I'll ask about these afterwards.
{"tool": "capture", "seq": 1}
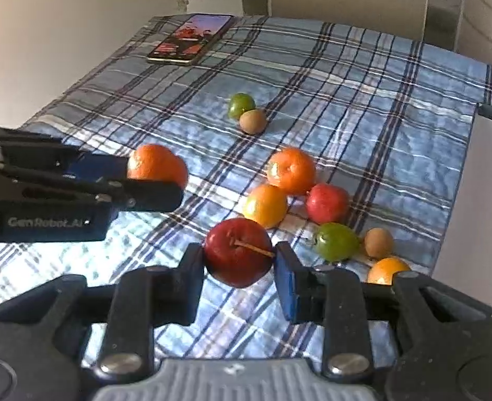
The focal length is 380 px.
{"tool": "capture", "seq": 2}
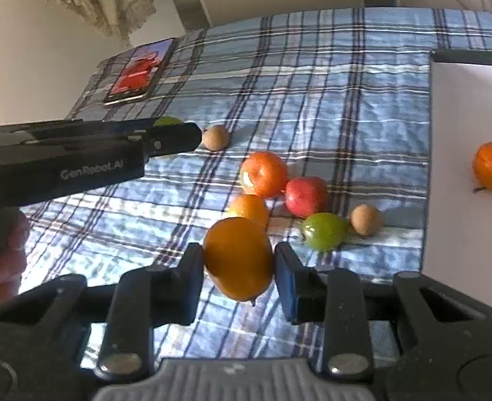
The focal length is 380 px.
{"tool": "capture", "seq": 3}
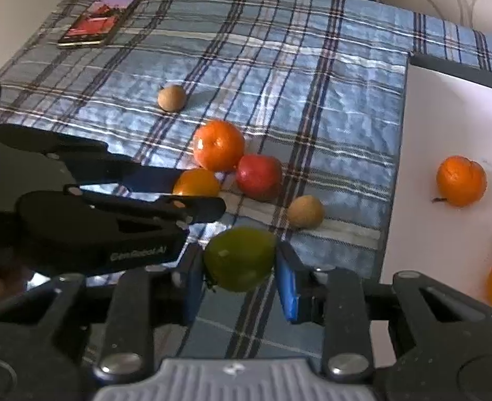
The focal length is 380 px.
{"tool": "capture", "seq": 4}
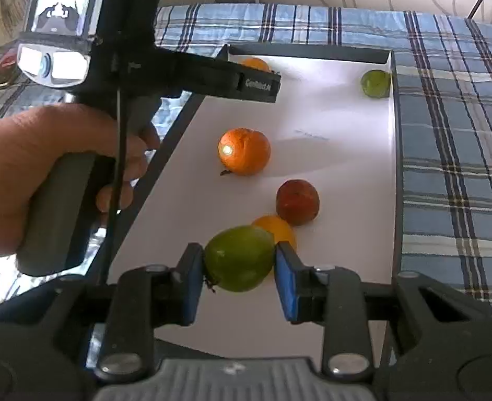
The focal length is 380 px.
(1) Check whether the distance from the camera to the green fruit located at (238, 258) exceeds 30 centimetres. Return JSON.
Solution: {"result": false}
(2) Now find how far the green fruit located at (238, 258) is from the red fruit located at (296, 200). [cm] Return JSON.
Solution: {"result_cm": 12.4}
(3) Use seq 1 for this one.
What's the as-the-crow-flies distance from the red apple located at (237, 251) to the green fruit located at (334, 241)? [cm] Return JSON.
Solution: {"result_cm": 15.1}
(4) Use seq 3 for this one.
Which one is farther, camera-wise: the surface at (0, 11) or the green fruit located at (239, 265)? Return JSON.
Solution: {"result": "surface at (0, 11)"}
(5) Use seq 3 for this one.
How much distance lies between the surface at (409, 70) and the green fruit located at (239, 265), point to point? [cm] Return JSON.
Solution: {"result_cm": 29.4}
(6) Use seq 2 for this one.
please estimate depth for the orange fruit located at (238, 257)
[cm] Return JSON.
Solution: {"result_cm": 12.8}
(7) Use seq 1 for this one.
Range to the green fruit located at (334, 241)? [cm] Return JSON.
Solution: {"result_cm": 26.2}
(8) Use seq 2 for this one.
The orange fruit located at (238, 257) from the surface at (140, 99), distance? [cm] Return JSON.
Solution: {"result_cm": 42.0}
